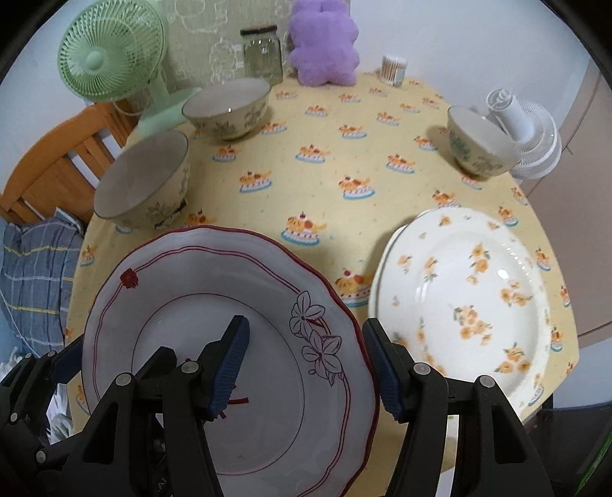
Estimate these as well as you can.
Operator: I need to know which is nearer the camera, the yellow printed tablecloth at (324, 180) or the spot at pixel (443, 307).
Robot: spot at pixel (443, 307)
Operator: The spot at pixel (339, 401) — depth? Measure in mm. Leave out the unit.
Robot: 92
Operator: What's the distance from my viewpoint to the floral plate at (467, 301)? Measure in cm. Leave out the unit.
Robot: 17.4
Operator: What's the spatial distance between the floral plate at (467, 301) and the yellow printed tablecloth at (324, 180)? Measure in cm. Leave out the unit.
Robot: 19.6
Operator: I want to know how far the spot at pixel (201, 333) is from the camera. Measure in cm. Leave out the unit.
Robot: 12.9
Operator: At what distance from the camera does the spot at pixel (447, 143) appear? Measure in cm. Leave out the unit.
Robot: 29.6
